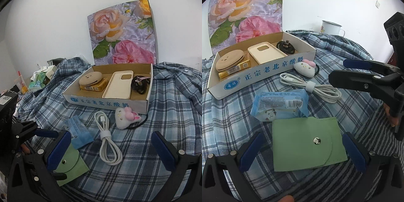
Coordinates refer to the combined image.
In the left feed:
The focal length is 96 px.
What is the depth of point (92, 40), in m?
0.380
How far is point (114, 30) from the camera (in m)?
0.305
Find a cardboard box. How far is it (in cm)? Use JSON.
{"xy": [107, 101], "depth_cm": 19.7}
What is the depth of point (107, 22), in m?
0.294
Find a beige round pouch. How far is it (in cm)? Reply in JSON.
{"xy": [90, 78], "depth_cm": 29.6}
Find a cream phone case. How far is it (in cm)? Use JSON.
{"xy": [118, 85], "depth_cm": 28.4}
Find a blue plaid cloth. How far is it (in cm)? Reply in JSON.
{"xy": [180, 116], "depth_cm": 15.8}
